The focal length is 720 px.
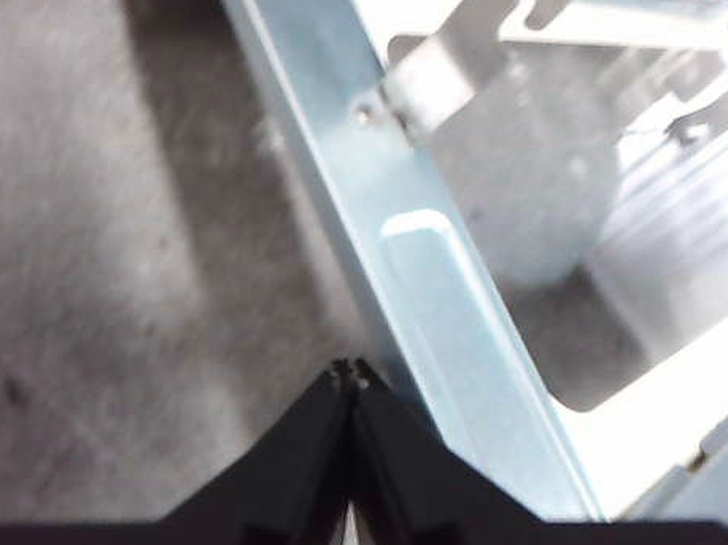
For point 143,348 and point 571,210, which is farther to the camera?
point 571,210

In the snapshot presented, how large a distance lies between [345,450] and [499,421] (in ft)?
0.131

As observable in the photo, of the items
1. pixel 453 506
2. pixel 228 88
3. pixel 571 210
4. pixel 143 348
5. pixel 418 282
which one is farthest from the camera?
pixel 571 210

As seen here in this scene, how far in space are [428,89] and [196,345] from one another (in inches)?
3.13

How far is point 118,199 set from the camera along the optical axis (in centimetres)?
16.6

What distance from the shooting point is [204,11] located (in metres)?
0.195

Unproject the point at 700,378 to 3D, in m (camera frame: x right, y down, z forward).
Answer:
(0.105, 0.033, 0.231)

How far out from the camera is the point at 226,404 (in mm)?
172

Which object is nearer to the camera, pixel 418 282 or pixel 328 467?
pixel 328 467

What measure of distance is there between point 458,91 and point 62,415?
10.4 centimetres

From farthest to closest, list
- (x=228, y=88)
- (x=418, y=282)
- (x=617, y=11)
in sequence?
(x=617, y=11) → (x=228, y=88) → (x=418, y=282)

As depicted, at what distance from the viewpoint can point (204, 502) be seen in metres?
0.083

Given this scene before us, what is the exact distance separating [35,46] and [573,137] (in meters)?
0.173

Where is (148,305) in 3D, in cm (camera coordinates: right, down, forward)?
(-4.9, 0.8, 16.5)

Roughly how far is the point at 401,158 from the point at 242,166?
61mm

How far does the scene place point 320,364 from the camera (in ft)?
0.632

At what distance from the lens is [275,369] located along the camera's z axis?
0.183 metres

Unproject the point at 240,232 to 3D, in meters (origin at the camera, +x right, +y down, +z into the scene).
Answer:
(-0.032, -0.010, 0.186)

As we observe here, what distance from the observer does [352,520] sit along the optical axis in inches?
4.86

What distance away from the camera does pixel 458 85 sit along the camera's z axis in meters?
0.146

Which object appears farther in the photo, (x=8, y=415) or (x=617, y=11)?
(x=617, y=11)

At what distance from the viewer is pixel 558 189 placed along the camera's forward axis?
0.775 ft

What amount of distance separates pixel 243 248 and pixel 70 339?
0.165ft
